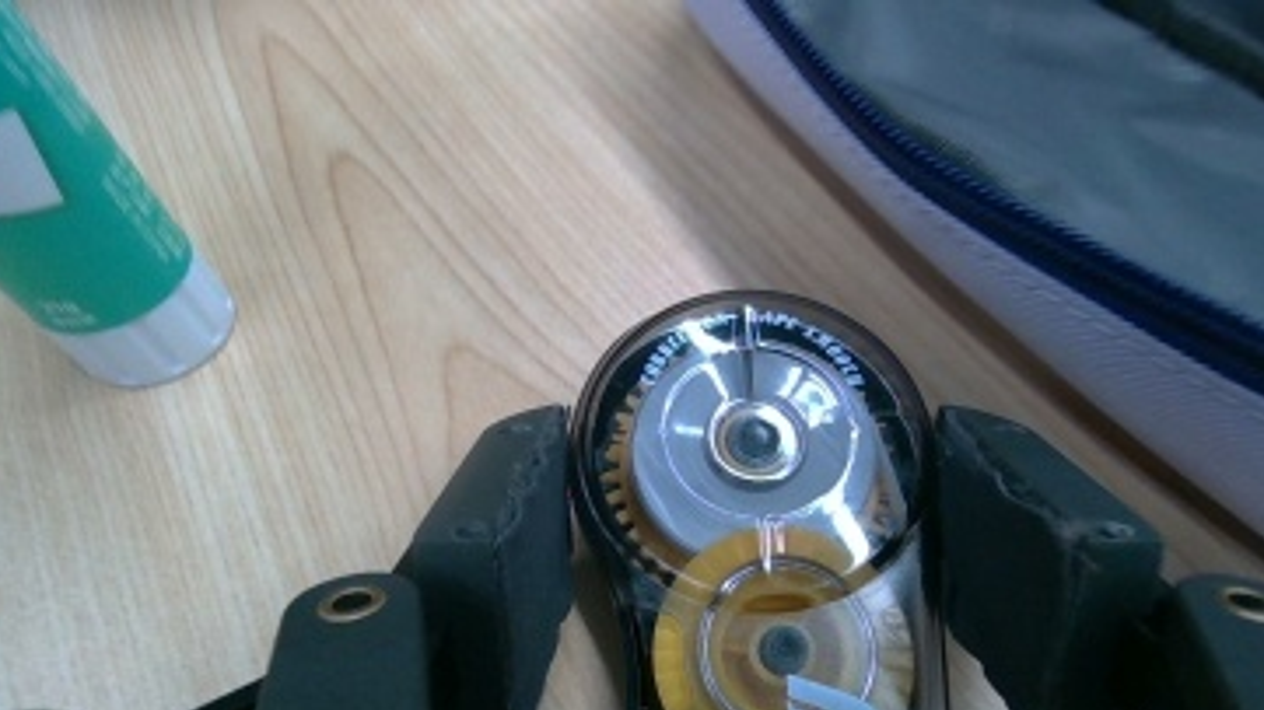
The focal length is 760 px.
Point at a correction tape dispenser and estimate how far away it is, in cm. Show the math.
Position in the image: (765, 578)
Edges: (611, 583), (936, 556)
Apparent size = √((936 - 611)² + (583 - 556)²) = 326 px
Actual size ≈ 3.7 cm
Depth = focal length · actual size / apparent size = 760 · 3.7 / 326 = 8.6 cm
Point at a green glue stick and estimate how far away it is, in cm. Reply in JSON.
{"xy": [68, 211], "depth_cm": 10.0}
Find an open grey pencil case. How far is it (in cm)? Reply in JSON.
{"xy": [1174, 194], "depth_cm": 14.1}
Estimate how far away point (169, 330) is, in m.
0.121
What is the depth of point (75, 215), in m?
0.101
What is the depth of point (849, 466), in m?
0.088
